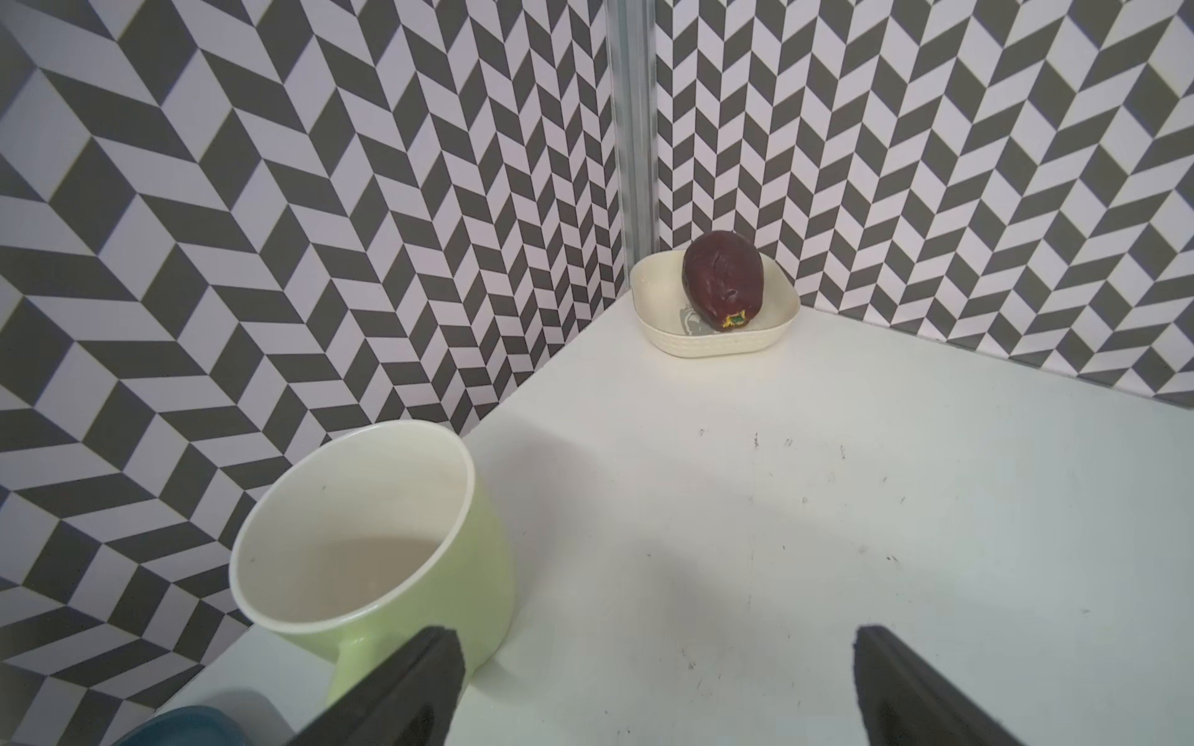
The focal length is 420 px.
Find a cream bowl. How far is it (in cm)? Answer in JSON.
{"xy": [651, 303], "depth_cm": 44.5}
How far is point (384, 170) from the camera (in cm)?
29.3
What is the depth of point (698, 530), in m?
0.264
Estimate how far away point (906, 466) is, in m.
0.292
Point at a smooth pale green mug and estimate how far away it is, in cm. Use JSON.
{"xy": [452, 582], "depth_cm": 15.1}
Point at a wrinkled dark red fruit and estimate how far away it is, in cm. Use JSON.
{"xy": [722, 278], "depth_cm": 38.8}
